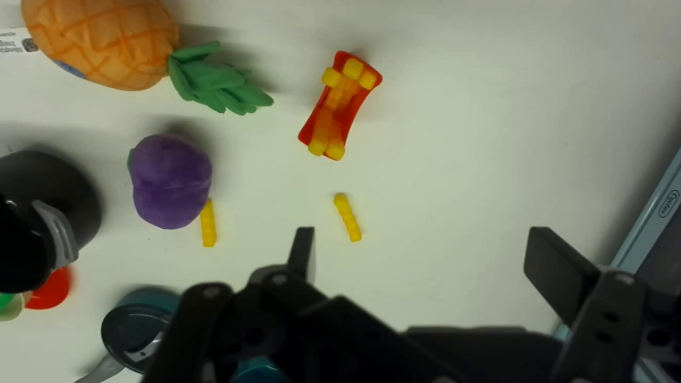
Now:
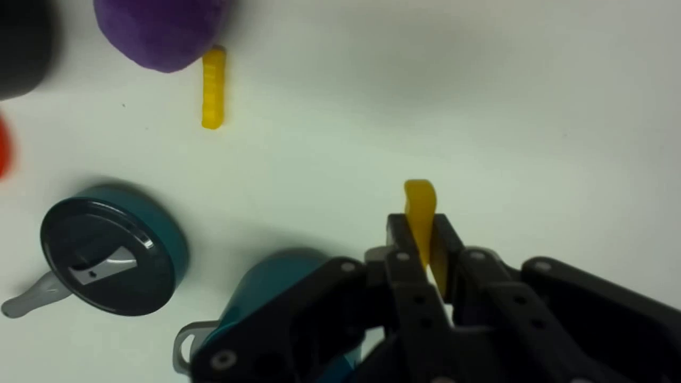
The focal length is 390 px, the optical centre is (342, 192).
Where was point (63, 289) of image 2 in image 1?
[119, 365]
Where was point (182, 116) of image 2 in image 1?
[189, 240]
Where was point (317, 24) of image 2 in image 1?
[266, 178]
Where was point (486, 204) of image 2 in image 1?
[395, 263]
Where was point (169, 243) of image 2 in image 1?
hidden
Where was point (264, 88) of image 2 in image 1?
[239, 217]
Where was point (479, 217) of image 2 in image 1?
[394, 271]
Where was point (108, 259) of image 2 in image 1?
[153, 341]
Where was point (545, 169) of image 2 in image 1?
[425, 238]
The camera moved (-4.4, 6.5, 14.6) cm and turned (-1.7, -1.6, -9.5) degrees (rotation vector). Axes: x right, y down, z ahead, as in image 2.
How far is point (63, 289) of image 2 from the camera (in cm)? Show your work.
Same point in image 1: (119, 365)
Lens distortion: small
Without the rotation = (119, 365) rotated by (1.7, 1.6, 9.5) degrees = (112, 312)
Parallax in x = 112 − 63 = 49 px
Pixels from centre = 112 − 342 = -230 px
Depth = (focal length × move right − pixels from centre × move ahead) ÷ parallax = (390 × (-4.4) − (-230) × 14.6) ÷ 49 = (-1716 − (-3358)) ÷ 49 = 1642 ÷ 49 = 33.5 cm
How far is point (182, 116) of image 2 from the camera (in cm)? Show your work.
Same point in image 1: (189, 240)
Lens distortion: small
Without the rotation = (189, 240) rotated by (1.7, 1.6, 9.5) degrees = (197, 203)
Parallax in y = 203 − 116 = 87 px
Pixels from centre = 203 − 192 = 11 px
Depth = (focal length × move down − pixels from centre × move ahead) ÷ parallax = (390 × 6.5 − 11 × 14.6) ÷ 87 = (2535 − 160.6) ÷ 87 = 2374.4 ÷ 87 = 27.3 cm
